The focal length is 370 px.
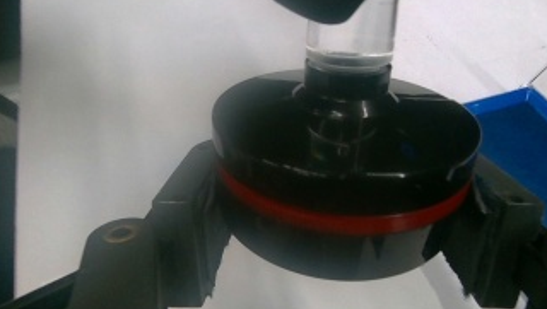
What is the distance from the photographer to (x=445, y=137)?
0.077 meters

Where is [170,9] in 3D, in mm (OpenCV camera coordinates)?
(-74, -104, 271)

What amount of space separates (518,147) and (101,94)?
0.226 meters

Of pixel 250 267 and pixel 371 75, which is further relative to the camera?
pixel 250 267

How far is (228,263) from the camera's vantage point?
155 millimetres

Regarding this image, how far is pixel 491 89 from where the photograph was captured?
0.231 meters

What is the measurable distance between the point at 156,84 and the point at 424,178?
0.187 m

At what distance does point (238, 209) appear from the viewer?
79 mm

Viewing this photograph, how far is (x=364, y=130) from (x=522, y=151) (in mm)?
149

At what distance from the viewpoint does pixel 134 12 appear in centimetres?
26.7

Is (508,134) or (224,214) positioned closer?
(224,214)

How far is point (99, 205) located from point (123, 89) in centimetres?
7.7

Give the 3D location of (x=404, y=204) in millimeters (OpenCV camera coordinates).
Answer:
(24, 9, 68)

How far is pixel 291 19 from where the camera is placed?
270 millimetres

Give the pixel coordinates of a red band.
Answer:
(347, 222)

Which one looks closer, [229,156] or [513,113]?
[229,156]

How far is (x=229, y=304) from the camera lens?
14.4 cm

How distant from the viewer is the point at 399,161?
70mm
